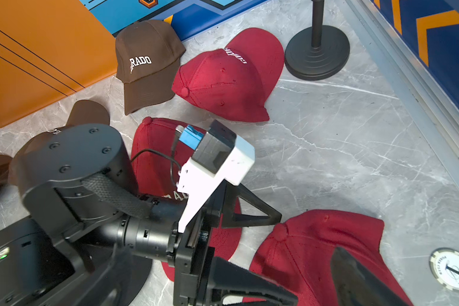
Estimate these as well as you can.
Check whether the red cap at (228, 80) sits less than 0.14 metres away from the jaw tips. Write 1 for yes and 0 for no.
0
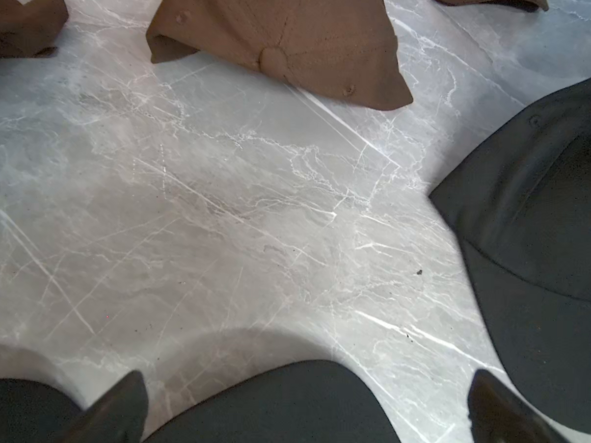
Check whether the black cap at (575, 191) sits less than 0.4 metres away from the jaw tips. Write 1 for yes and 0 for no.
1
